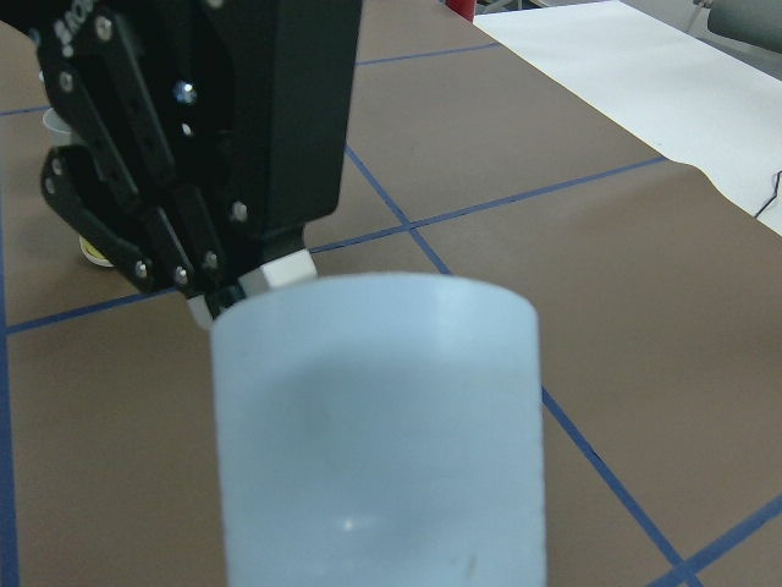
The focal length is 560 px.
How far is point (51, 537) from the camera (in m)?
0.37
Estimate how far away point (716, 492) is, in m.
0.42
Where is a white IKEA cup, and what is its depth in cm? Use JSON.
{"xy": [379, 396], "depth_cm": 10.9}
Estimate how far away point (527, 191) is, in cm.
69.2
